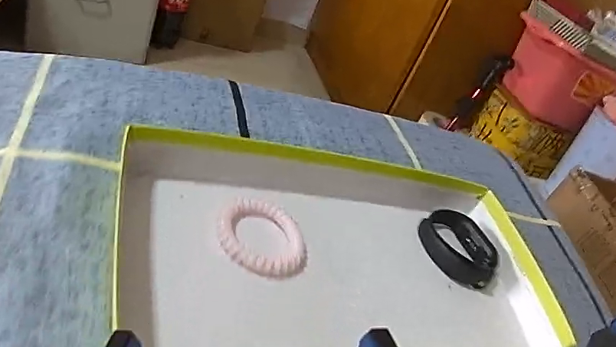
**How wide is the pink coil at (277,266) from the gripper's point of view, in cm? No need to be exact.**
Looks like 5 centimetres.

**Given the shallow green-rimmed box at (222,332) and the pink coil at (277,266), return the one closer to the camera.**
Going with the shallow green-rimmed box.

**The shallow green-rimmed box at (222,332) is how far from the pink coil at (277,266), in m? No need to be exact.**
I'd say 0.05 metres.

